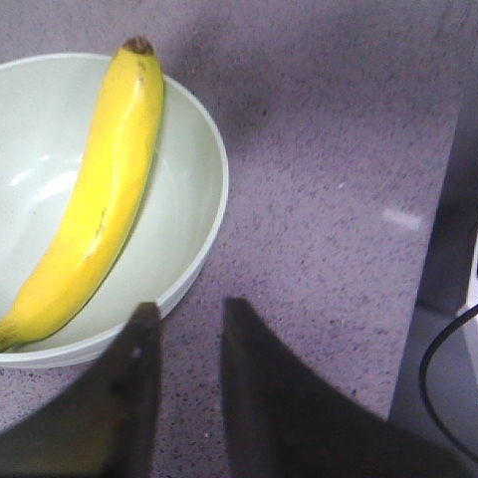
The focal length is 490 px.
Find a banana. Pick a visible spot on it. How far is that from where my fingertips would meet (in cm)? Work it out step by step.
Where the fingertips would meet: pixel (187, 358), depth ≈ 11.6 cm
Banana: pixel (103, 206), depth ≈ 29.2 cm
Forward = object depth − fingertip depth = 29.2 − 11.6 = 17.6 cm
Right of the fingertips ≈ -5.1 cm
Down from the fingertips ≈ -4.1 cm
Straight-line distance = √(forward² + right² + down²) = √(17.6² + (-5.1)² + (-4.1)²) = 18.8 cm
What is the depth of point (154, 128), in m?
0.293
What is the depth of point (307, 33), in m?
0.471
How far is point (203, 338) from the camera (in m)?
0.307
